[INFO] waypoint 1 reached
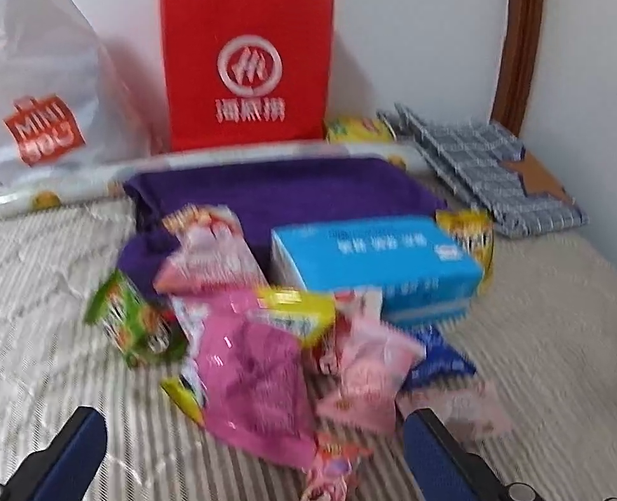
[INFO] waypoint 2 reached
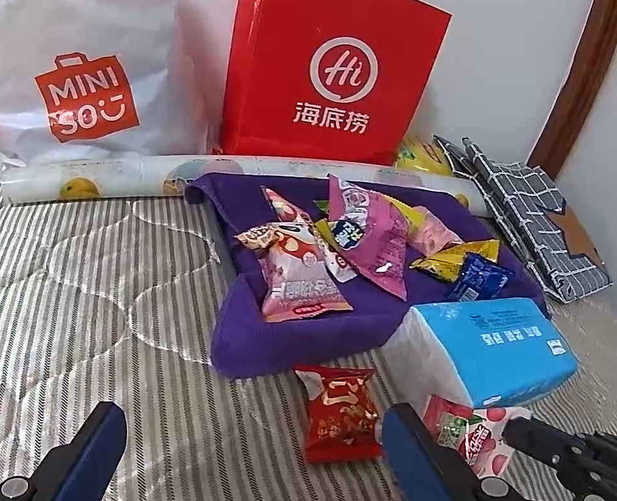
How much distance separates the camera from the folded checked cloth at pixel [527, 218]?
19.6 inches
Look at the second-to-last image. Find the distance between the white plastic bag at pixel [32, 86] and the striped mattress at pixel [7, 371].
13.2 inches
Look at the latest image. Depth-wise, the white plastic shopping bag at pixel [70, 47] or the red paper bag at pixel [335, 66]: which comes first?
the white plastic shopping bag
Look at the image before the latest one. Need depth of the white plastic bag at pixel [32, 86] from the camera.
13.8 inches
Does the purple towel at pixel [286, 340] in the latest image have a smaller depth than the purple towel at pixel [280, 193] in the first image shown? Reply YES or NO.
YES
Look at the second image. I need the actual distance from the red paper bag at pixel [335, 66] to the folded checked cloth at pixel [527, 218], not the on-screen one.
13.0 inches
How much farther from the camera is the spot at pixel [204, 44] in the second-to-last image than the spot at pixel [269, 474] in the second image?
10.1 inches
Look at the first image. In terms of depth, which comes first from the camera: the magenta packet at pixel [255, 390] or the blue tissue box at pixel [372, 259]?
the magenta packet
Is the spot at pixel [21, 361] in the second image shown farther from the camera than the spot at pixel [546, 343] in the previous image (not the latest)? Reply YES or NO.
NO
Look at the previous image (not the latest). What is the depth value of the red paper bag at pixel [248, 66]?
19.2 inches
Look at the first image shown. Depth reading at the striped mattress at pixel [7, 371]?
8.7 inches
